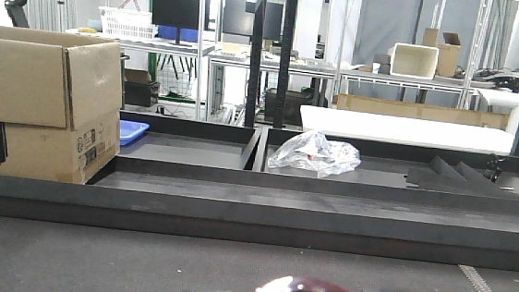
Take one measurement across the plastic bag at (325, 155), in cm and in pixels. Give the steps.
Actual size ≈ 28.1 cm
Edge pixels: (280, 147), (360, 162)
Size in pixels = √((360 - 280)² + (162 - 147)²) = 81 px
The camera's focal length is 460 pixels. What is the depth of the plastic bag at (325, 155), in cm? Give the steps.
Depth = focal length × actual size / size in pixels = 460 × 28.1 / 81 = 159.6 cm
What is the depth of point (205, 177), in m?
1.063
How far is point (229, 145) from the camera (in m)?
1.703
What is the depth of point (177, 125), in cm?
173.4
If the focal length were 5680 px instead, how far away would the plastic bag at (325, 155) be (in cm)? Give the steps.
Depth = focal length × actual size / size in pixels = 5680 × 28.1 / 81 = 1970.5 cm
